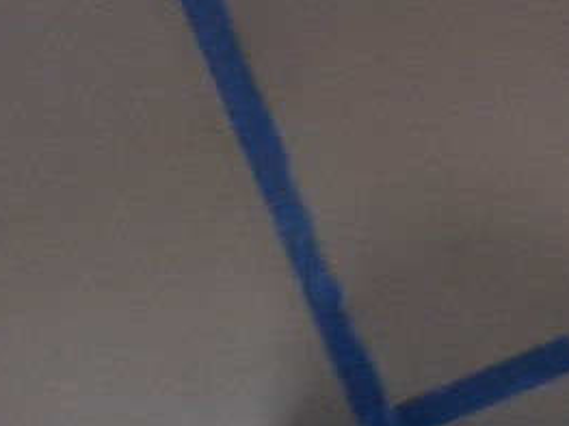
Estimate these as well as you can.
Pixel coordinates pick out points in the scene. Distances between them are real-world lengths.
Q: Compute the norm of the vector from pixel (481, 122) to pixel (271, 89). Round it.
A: 5cm
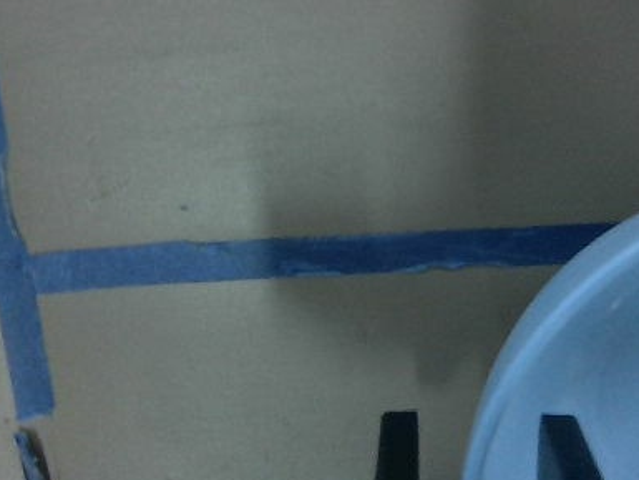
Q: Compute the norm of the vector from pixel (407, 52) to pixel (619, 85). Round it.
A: 5cm
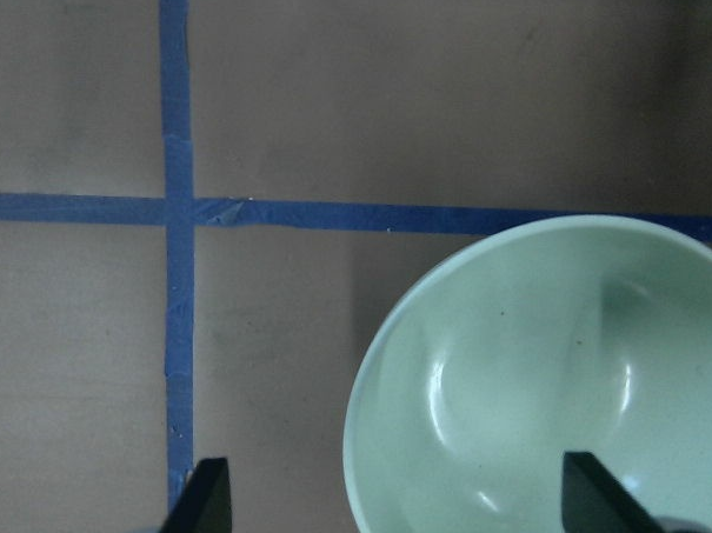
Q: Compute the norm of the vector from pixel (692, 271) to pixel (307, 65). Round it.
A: 14cm
